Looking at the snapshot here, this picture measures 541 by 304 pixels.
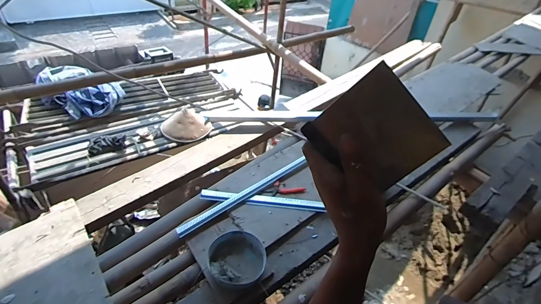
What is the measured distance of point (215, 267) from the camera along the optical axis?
0.877 m

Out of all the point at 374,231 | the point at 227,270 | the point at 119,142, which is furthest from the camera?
the point at 119,142

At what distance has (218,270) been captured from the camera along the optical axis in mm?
867

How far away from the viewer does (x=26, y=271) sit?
35.70 inches

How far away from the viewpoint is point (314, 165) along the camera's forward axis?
31.2 cm

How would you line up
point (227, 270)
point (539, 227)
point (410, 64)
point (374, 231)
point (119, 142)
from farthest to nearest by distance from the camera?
point (119, 142)
point (410, 64)
point (539, 227)
point (227, 270)
point (374, 231)

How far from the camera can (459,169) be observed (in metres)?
1.312

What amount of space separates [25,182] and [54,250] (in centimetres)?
168.5

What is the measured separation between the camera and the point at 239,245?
0.976 m

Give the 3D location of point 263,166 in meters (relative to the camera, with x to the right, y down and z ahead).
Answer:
(-0.029, 0.060, 1.226)

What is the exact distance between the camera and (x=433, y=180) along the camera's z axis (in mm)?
1262

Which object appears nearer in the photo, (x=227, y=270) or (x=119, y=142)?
(x=227, y=270)

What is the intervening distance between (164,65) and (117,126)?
941 millimetres

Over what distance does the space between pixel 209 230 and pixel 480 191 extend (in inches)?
41.41

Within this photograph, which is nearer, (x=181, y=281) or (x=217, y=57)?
(x=181, y=281)

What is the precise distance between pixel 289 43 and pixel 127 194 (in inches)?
71.30

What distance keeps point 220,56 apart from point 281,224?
1.551 meters

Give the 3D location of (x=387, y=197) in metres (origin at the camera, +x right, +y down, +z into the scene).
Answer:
(0.461, 0.179, 1.162)

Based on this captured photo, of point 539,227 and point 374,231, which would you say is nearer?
point 374,231

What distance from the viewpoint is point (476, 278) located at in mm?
1385

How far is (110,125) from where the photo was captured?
8.268ft

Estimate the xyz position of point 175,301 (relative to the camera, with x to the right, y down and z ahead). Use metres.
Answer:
(-0.270, 0.424, 0.838)

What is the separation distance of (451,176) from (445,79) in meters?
0.874
